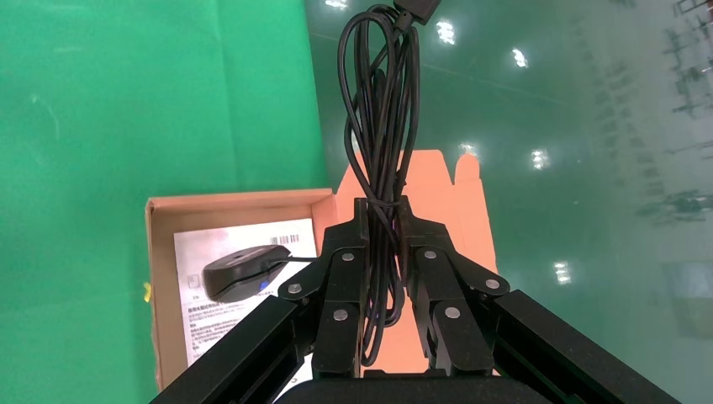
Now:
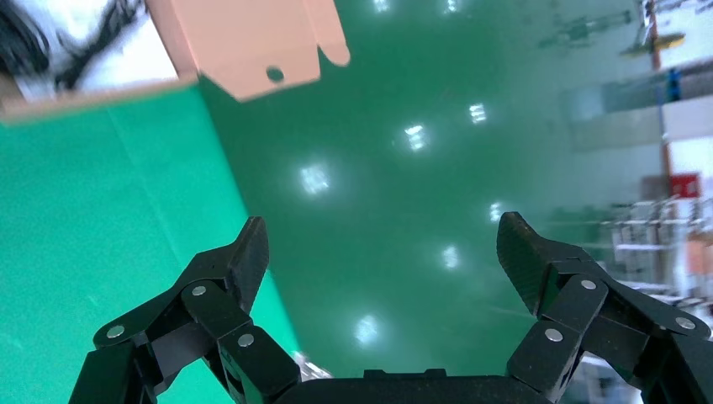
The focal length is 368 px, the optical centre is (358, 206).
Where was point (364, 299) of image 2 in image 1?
out of view
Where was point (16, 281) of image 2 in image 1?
out of view
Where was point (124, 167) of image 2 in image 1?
out of view
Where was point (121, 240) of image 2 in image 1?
out of view
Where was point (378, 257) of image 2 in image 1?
out of view
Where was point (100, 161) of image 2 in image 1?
out of view
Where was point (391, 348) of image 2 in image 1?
out of view
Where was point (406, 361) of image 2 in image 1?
out of view
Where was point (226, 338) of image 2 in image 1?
on the gripper
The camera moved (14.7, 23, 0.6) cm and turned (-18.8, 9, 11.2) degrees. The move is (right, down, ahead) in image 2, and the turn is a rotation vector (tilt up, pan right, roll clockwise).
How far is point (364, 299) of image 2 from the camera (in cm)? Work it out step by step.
Match in image 1: out of view, so can't triangulate
Estimated depth ≈ 61.7 cm
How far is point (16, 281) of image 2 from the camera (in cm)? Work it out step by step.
Match in image 1: out of view, so can't triangulate
Estimated depth ≈ 30.2 cm
